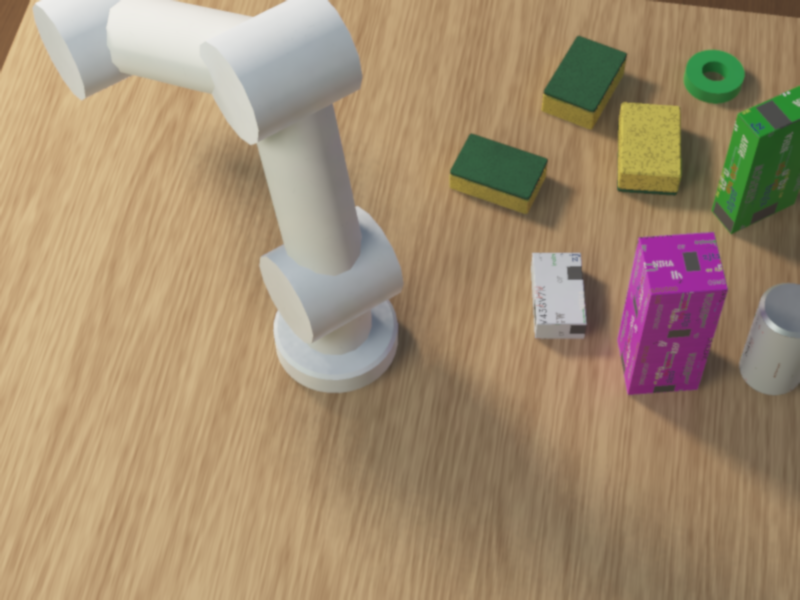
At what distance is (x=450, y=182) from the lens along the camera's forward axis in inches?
69.02

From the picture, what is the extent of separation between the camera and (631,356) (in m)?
1.57

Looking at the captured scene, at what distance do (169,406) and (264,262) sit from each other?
202mm

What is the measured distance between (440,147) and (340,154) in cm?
39.3

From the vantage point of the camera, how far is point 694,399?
160.7 cm

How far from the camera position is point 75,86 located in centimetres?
146.7

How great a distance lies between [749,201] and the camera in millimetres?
1683

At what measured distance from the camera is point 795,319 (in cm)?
151.7

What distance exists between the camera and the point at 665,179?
173.1 cm

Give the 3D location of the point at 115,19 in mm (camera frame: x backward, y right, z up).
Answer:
(-1418, -265, 261)

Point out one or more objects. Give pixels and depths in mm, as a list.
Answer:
- box (558, 296): 1644 mm
- sponge (498, 173): 1735 mm

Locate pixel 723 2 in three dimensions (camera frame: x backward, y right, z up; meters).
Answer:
(-2.820, 0.598, 0.550)

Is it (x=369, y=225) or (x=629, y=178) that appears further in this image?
(x=629, y=178)

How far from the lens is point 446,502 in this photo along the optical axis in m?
1.54

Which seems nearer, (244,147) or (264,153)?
(264,153)

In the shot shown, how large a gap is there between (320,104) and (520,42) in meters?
0.60

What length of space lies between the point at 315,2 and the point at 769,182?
600 millimetres

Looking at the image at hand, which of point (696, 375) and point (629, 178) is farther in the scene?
point (629, 178)
